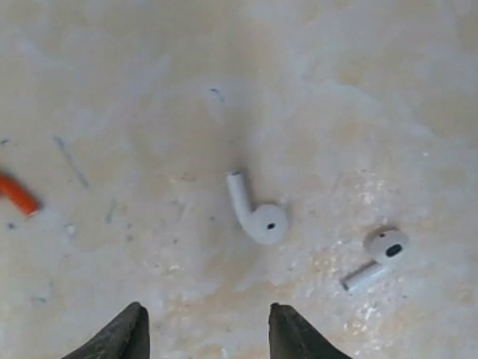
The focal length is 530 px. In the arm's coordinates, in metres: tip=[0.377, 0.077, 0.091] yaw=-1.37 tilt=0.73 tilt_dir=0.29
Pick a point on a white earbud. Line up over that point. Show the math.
White earbud: pixel (266, 223)
Going straight down, the gripper lands at: (229, 263)
Error right in the picture ≈ 0.015 m
Error up in the picture ≈ 0.017 m
Picture right, in the arm's axes = (cos(yaw), sin(yaw)) = (cos(-1.37), sin(-1.37)) = (0.199, -0.980)
Picture up, in the arm's axes = (-sin(yaw), cos(yaw)) = (0.980, 0.199)
Move = error right * picture right + error up * picture up = 0.015 * (0.199, -0.980) + 0.017 * (0.980, 0.199) = (0.020, -0.011) m
Goal = tip + move = (0.377, 0.077) + (0.020, -0.011) = (0.397, 0.066) m
Distance to move = sqrt(0.020^2 + (-0.011)^2) = 0.023 m
Lined up already (within 0.02 m)? 0.023 >= 0.02, so no
